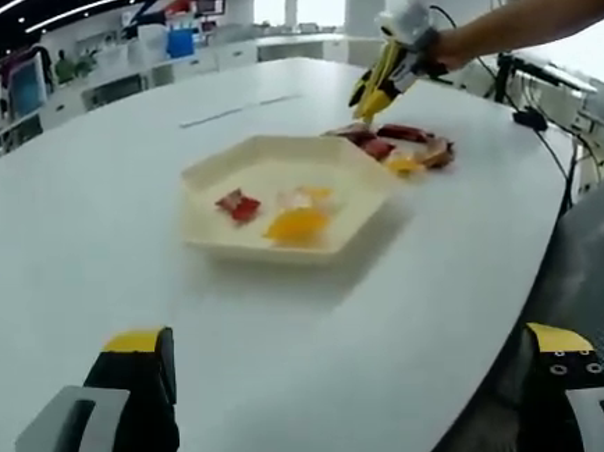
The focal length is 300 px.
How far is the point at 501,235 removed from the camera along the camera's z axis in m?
0.244

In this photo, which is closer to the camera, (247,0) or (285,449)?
(285,449)

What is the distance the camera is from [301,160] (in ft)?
1.174

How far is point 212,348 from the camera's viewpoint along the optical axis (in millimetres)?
179

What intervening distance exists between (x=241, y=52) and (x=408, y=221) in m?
2.685

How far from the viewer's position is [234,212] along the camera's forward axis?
27.3 centimetres

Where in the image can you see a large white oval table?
[54, 242]

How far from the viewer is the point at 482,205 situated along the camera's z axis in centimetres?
28.5

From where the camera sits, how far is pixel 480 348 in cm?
16.1

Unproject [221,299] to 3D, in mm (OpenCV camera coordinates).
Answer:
(-61, 55, 212)

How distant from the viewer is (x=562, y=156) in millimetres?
392

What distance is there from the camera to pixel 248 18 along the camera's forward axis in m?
5.126

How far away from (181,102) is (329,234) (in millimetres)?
634

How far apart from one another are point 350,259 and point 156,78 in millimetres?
2956

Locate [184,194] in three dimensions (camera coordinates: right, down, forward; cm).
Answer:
(-11.7, -3.0, 27.4)

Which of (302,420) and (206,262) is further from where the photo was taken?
(206,262)

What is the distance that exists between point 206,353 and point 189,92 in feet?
2.619

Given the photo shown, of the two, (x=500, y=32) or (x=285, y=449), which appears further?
(x=500, y=32)
